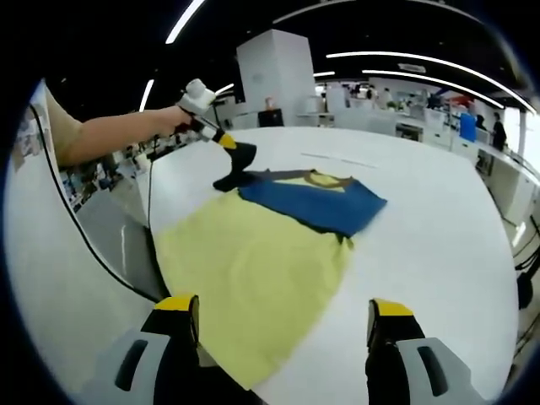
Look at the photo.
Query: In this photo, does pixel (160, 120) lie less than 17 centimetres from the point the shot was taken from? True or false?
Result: false
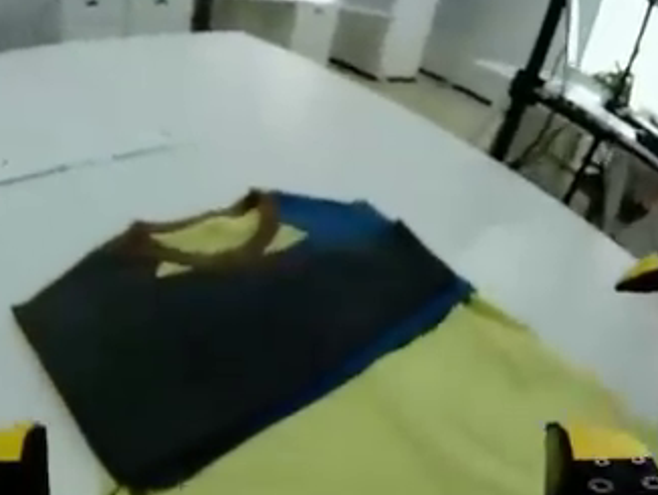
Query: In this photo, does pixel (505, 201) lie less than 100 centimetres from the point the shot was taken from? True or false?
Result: true
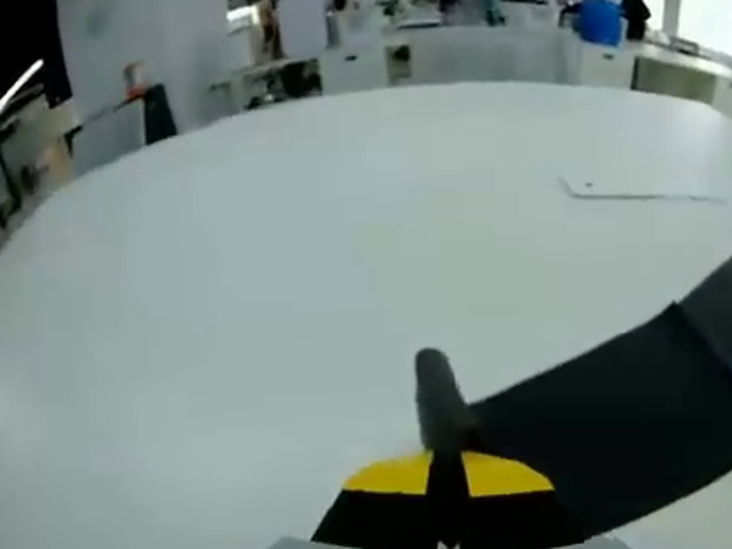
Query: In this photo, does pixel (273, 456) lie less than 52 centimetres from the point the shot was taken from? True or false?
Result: true
